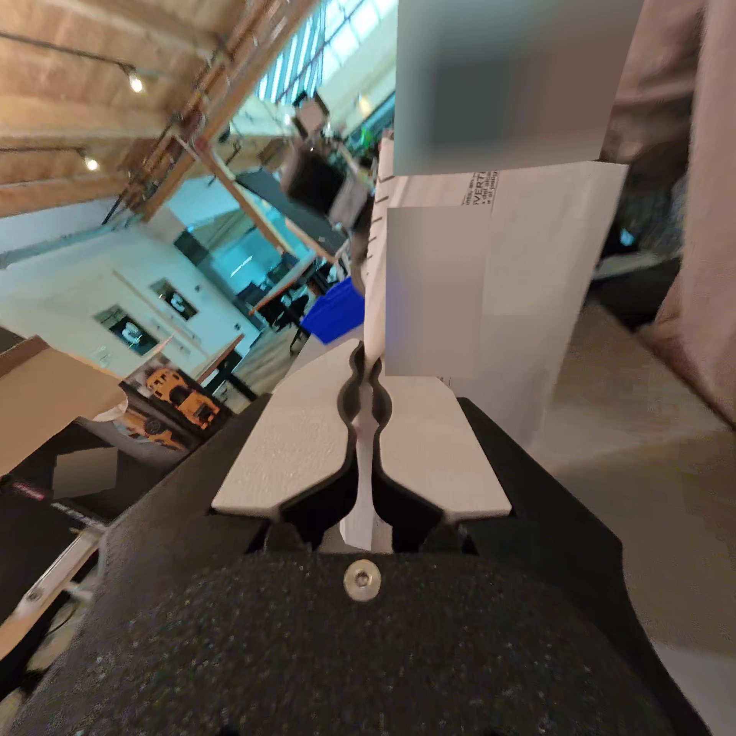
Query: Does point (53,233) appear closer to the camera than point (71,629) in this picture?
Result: No
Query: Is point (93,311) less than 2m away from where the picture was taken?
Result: No
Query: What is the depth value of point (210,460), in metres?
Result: 0.07m.
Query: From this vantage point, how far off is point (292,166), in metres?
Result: Depth: 0.25m.
